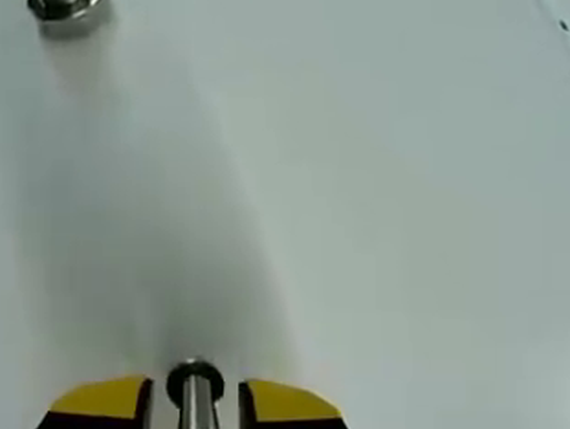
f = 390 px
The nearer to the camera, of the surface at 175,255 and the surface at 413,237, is the surface at 175,255.
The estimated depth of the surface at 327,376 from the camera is 135 mm.
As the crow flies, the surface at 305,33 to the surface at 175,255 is 110 mm.
